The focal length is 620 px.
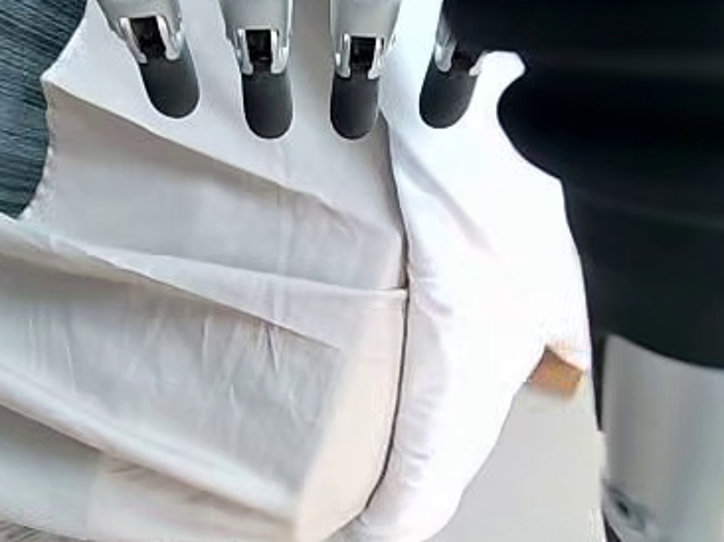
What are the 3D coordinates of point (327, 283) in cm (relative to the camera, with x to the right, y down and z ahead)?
(-2.5, 0.9, 44.2)

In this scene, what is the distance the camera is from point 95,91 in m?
0.50

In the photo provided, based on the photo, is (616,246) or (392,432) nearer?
(616,246)

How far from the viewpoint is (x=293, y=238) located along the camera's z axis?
45.0 centimetres

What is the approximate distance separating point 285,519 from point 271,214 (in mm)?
224

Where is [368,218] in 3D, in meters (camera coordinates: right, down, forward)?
(0.005, -0.038, 0.436)

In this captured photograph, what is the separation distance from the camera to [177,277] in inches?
17.86

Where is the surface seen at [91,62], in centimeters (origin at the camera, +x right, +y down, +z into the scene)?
(-22.0, -17.1, 50.2)

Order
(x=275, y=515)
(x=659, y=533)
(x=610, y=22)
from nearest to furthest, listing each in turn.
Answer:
(x=610, y=22)
(x=659, y=533)
(x=275, y=515)

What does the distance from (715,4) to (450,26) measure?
0.04 metres

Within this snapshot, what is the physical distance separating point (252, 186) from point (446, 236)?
0.15 metres

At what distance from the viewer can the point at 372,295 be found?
431 mm

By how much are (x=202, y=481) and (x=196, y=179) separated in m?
0.22

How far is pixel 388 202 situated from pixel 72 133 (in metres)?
0.28

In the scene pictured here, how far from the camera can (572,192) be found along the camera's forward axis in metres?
0.08

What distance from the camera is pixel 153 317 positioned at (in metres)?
0.48

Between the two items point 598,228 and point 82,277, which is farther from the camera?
point 82,277

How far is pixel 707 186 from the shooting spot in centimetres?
6.7

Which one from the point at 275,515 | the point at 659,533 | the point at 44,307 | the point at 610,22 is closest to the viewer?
the point at 610,22

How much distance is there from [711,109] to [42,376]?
53.0 centimetres

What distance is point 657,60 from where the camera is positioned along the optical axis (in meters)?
0.06

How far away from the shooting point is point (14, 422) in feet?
1.70

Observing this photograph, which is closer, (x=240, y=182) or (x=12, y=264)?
(x=240, y=182)
